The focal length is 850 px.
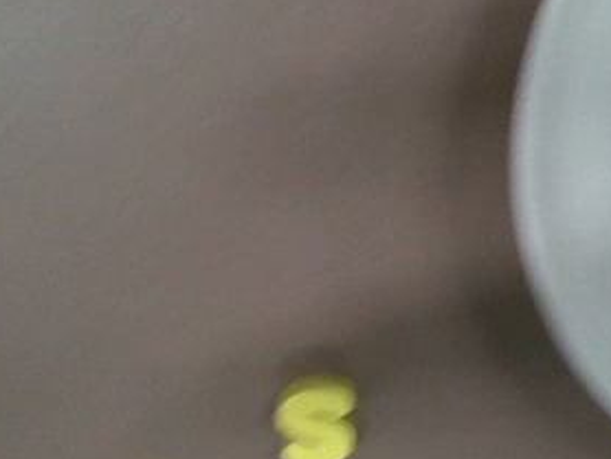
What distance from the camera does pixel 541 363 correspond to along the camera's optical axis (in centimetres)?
23.5

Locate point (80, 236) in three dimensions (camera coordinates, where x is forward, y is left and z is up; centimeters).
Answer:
(23.1, 5.8, -0.2)

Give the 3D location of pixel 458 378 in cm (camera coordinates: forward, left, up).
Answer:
(23.8, -4.3, -4.2)

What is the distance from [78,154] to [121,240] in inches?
0.98

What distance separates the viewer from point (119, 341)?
0.783 ft

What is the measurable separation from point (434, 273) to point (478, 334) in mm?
22

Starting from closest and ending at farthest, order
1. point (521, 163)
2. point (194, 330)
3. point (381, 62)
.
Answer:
point (521, 163)
point (381, 62)
point (194, 330)

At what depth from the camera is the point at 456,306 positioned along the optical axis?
0.232 metres

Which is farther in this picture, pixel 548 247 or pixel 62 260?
pixel 62 260

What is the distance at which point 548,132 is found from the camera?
0.661 feet

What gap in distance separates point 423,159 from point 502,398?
0.240 ft

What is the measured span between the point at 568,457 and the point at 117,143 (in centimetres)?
15.4

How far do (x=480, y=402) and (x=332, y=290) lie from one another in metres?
0.054

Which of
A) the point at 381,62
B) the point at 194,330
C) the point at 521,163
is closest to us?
the point at 521,163

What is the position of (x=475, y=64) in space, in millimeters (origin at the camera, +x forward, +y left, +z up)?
(214, -44, 42)

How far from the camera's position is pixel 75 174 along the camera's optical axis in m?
0.227

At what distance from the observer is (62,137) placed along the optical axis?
0.737 ft

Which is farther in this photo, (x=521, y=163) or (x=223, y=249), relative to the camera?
(x=223, y=249)

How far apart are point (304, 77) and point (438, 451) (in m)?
0.113

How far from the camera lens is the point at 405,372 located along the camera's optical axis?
0.238 metres

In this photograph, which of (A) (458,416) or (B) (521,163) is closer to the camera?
(B) (521,163)

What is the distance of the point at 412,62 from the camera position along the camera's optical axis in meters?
0.215

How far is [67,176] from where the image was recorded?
8.94 inches
